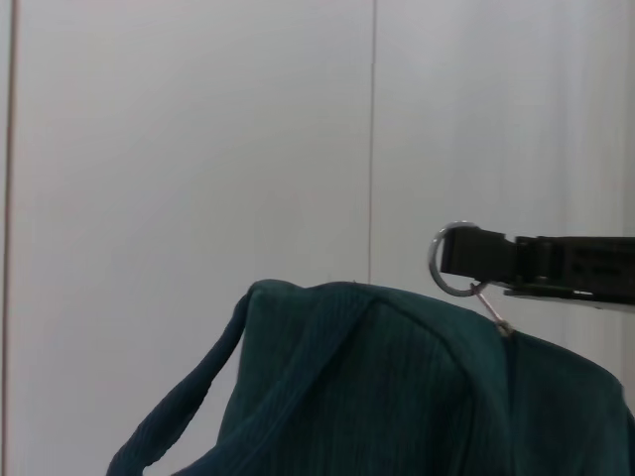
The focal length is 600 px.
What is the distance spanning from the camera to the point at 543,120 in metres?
1.023

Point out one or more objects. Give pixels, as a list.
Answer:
- bag [397,398]

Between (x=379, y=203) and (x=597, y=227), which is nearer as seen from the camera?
(x=379, y=203)

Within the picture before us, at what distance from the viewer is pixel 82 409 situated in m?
0.397

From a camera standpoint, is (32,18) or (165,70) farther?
(165,70)

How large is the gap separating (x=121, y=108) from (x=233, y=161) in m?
0.106

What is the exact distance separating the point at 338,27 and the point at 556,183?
2.131ft

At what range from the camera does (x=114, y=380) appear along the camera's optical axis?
414 millimetres

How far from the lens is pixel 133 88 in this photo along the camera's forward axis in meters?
0.417

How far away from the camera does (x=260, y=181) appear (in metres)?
0.515

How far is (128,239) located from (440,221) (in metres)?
0.448

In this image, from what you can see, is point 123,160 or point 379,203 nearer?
point 123,160

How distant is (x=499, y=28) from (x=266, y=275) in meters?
0.574

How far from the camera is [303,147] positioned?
1.825ft

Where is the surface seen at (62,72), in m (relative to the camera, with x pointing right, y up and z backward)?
(-0.154, 0.104, -0.378)

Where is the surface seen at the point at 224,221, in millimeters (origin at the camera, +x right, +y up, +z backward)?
(-69, 16, -486)

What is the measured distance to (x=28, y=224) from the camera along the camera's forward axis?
36.6cm

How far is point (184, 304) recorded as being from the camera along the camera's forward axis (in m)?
0.458
